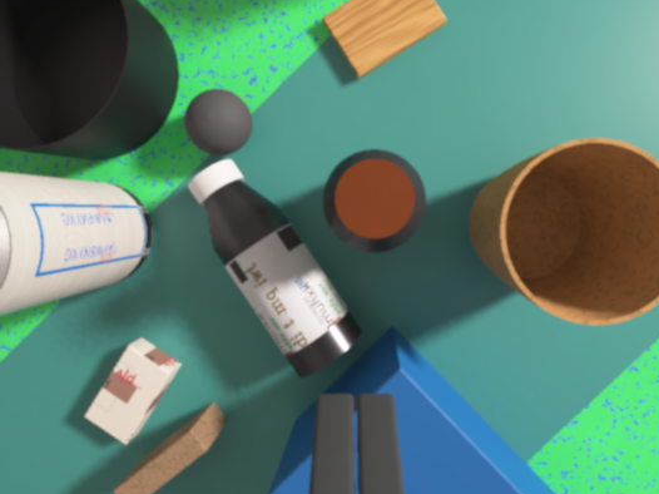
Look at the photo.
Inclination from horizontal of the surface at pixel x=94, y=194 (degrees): 90
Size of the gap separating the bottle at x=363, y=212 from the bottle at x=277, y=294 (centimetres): 2.4
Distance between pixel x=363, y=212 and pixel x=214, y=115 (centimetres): 12.8
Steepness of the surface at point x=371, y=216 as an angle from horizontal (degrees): 0
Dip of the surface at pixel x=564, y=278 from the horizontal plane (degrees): 85
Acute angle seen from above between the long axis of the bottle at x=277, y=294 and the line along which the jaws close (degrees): 56
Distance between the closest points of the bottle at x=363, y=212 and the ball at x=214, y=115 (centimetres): 6.2
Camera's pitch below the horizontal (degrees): 83
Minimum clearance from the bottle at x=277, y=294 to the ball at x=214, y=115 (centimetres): 0.5
